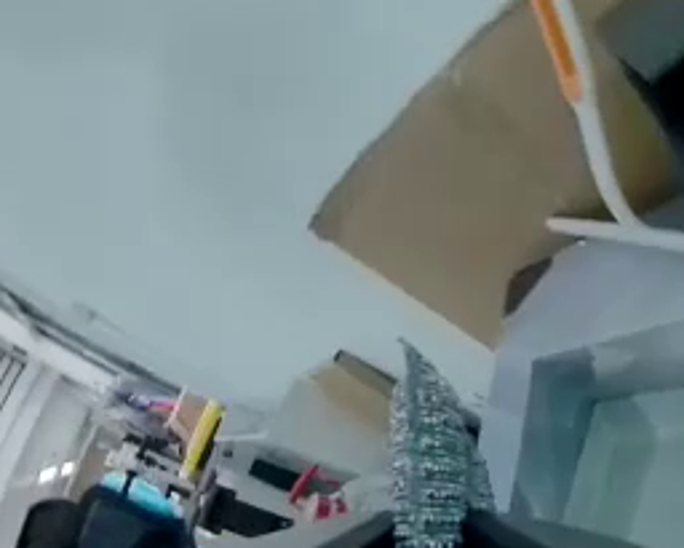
distance camera to the scrubber at [434, 533] (meters) = 0.081
direct distance the scrubber at [434, 533]–point [567, 60] (meters) = 0.279
point [610, 177] camera distance (meters) = 0.240
point [364, 538] camera distance (meters) = 0.080
